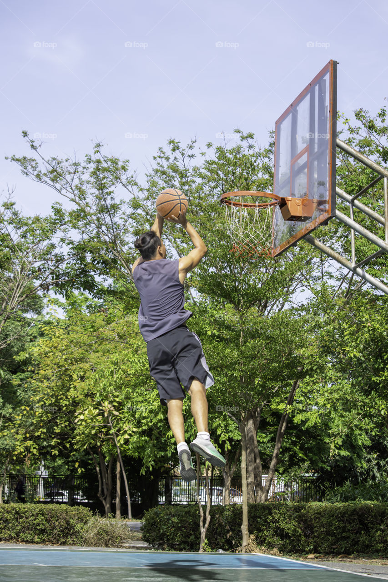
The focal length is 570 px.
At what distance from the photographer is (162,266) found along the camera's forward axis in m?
5.11

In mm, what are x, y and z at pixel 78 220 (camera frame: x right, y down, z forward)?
(-4795, -2928, 23641)

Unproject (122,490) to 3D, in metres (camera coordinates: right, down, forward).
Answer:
(-3.38, 9.44, 26.84)

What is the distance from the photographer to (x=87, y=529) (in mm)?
13016

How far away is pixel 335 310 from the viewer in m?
13.5

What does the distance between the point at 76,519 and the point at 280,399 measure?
8.46 m

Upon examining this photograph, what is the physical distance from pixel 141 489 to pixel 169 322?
78.6 feet

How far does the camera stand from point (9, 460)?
2206 cm

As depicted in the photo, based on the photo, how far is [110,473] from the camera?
2428 cm

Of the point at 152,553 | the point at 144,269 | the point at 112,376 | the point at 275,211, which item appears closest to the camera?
the point at 144,269

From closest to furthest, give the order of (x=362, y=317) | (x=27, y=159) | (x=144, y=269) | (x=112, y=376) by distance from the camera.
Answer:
(x=144, y=269) < (x=362, y=317) < (x=112, y=376) < (x=27, y=159)

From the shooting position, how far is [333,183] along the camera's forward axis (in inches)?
268

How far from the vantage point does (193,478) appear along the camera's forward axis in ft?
14.7

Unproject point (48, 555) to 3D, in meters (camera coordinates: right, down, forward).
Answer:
(-1.55, 2.83, 6.07)

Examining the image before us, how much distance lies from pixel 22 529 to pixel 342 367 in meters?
8.43

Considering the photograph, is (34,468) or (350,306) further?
(34,468)

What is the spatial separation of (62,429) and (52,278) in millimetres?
8866

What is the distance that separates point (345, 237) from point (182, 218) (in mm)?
13147

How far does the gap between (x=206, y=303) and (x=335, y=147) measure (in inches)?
294

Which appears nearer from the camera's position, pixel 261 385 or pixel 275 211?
pixel 275 211

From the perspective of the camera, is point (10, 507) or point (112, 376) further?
point (112, 376)

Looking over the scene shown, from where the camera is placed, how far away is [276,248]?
28.9ft

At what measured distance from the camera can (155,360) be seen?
4.88m
